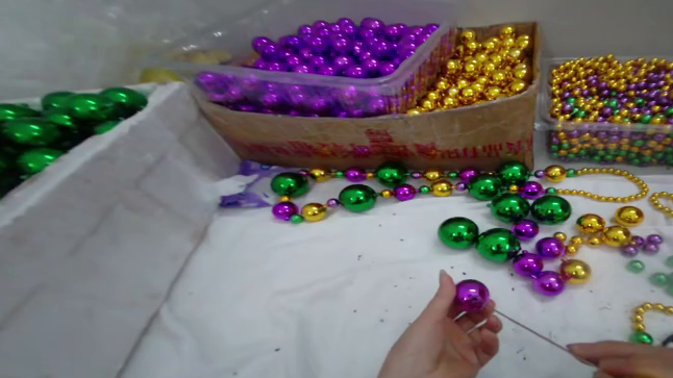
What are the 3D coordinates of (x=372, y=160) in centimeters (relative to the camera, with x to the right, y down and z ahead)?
(6.1, -6.5, 59.9)

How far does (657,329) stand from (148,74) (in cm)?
100.7

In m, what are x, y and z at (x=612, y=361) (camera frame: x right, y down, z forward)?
(0.120, 0.106, 0.119)

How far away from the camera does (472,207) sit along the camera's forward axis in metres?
0.486

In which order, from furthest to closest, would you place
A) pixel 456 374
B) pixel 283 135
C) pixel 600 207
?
1. pixel 283 135
2. pixel 600 207
3. pixel 456 374

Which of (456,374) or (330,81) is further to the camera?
(330,81)

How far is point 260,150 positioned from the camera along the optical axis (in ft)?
2.245

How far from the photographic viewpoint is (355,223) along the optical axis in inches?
21.26

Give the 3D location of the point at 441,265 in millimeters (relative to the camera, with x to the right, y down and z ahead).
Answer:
(134, 135, 426)

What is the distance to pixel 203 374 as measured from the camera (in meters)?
0.416

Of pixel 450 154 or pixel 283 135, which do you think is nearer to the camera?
pixel 450 154

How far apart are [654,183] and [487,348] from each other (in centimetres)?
44.1

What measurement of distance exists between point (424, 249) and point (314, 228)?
18.1 cm

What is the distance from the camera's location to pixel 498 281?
0.375 meters

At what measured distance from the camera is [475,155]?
0.495 m

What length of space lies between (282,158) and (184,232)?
0.218 metres

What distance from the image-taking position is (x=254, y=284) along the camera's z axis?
19.91 inches

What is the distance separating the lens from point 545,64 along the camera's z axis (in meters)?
0.596

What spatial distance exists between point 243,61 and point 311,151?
36.5 cm

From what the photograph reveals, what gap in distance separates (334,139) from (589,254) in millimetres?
429

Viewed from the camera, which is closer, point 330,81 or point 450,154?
point 330,81

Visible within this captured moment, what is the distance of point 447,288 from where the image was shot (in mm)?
293

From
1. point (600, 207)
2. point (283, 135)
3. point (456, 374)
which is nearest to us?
point (456, 374)
